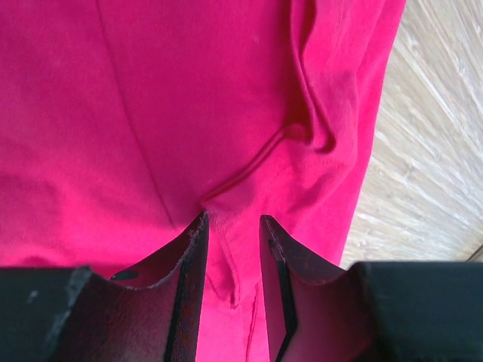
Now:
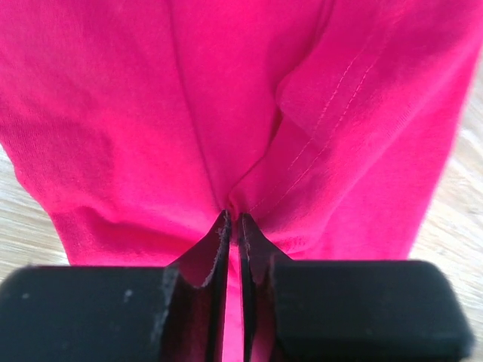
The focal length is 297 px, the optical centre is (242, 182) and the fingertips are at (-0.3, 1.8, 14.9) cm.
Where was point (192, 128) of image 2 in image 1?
[147, 170]
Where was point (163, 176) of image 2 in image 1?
[118, 216]
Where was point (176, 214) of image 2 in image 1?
[132, 248]
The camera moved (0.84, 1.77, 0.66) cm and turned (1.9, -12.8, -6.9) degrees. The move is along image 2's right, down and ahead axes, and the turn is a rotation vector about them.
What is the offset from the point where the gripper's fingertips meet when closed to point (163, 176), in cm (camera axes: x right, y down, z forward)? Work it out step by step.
Same point in image 1: (118, 216)
Lens distortion: small
Without the rotation = (118, 216) rotated by (-1.9, 12.8, 6.9) degrees = (186, 213)
Shift in y = 213 - 176 = 37 px
Pixels from centre = 213 - 182 = 31 px
Depth = (focal length * move down - pixels from centre * move ahead) / shift = (297 * 1.77 - 31 * 0.66) / 37 = (525.69 - 20.46) / 37 = 505.23 / 37 = 13.7 cm
Right of the camera = (x - centre x) * depth / focal length = (163 - 242) * 13.7 / 297 = -3.6 cm
Down from the camera = (y - centre y) * depth / focal length = (176 - 182) * 13.7 / 297 = -0.3 cm
From the fingertips = (right, down, depth) - fingertips = (-3.6, -0.3, 13.7) - (-0.3, 1.8, 14.9) = (-3.3, -2.1, -1.2) cm
Between the fingers? no
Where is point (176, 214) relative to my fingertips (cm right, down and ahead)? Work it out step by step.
Same point in image 1: (132, 248)
Lens distortion: small
Without the rotation = (132, 248) rotated by (-1.9, 12.8, 6.9) degrees = (195, 245)
Shift in y = 245 - 214 = 31 px
Pixels from centre = 245 - 182 = 63 px
Depth = (focal length * move down - pixels from centre * move ahead) / shift = (297 * 1.77 - 63 * 0.66) / 31 = (525.69 - 41.58) / 31 = 484.11 / 31 = 15.6 cm
Right of the camera = (x - centre x) * depth / focal length = (176 - 242) * 15.6 / 297 = -3.5 cm
Down from the camera = (y - centre y) * depth / focal length = (214 - 182) * 15.6 / 297 = 1.7 cm
From the fingertips = (right, down, depth) - fingertips = (-3.5, 1.7, 15.6) - (-0.3, 1.8, 14.9) = (-3.2, -0.1, 0.7) cm
Between the fingers? maybe
